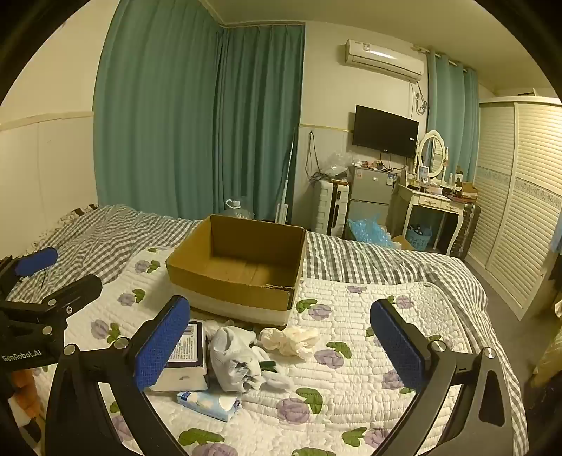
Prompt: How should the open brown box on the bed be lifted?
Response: Keep it level and avoid crushing its sides

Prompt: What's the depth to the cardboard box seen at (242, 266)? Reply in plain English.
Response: The cardboard box seen at (242, 266) is at a depth of 0.5 m.

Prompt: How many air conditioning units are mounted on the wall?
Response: One

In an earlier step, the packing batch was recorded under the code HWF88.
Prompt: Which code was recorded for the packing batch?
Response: HWF88

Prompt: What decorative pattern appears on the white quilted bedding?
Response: The white quilted bedding is decorated with purple flowers and green leaves.

